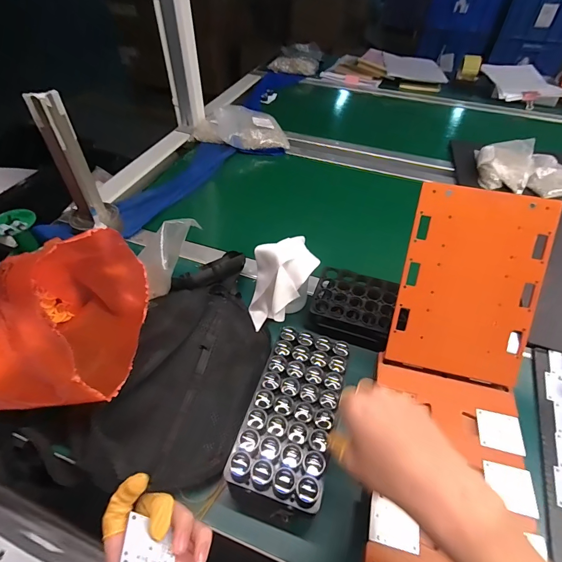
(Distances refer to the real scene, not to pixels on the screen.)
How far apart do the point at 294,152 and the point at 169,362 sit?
0.648 m

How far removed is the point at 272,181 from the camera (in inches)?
36.29

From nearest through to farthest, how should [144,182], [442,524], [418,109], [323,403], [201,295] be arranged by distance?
[442,524]
[323,403]
[201,295]
[144,182]
[418,109]

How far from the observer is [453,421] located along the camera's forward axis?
41.3cm

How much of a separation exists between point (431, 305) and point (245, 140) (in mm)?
656

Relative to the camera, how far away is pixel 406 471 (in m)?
0.239

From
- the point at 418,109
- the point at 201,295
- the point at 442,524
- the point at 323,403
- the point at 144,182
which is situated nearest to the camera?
the point at 442,524

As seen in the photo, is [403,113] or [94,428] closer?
[94,428]

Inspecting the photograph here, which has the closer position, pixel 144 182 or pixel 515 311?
pixel 515 311

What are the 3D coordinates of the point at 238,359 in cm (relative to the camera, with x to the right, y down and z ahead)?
(-6.0, 11.0, 48.1)

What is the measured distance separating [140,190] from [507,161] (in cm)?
83.8

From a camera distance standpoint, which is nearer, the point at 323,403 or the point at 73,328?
the point at 323,403

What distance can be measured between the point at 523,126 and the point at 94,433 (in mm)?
1511

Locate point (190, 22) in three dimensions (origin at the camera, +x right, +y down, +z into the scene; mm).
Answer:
(-217, -622, 825)

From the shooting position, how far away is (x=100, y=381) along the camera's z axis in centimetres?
39.4

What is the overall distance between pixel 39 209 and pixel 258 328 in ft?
2.858

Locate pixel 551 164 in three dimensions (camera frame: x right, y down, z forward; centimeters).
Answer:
(65.4, -28.2, 83.1)

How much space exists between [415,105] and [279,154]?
0.615 m

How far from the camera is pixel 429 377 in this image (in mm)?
447

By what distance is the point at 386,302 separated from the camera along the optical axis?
1.681ft

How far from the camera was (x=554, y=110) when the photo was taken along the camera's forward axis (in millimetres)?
1141

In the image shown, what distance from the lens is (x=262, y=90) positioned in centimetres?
117.5

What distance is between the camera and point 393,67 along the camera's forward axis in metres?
1.270
